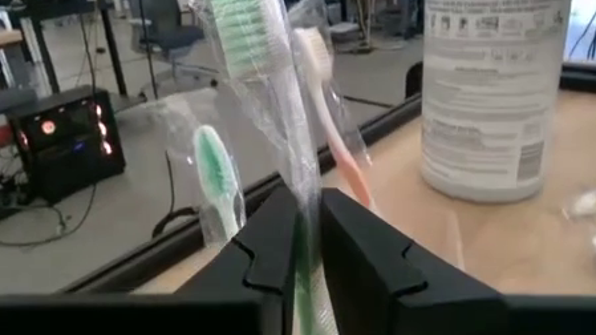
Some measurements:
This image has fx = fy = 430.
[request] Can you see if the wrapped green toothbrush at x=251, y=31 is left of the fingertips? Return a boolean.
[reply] True
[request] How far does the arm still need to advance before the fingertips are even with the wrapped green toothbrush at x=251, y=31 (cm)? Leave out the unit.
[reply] 1.5
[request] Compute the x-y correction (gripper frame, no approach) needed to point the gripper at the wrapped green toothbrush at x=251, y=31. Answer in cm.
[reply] left 1.4 and up 4.1
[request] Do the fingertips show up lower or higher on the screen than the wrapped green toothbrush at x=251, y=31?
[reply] Lower
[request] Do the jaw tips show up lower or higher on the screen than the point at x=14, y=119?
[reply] Lower
